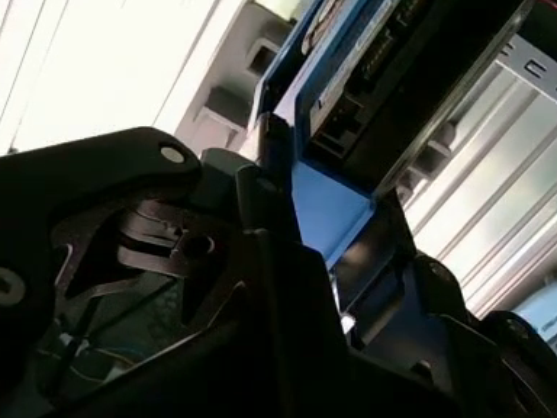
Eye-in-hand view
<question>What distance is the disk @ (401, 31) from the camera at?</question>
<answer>approximately 5.1 in</answer>
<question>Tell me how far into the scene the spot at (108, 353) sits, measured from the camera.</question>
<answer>approximately 69.7 in</answer>
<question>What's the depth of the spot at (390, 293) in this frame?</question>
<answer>approximately 5.0 in</answer>
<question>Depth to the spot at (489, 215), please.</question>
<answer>approximately 21.2 in</answer>
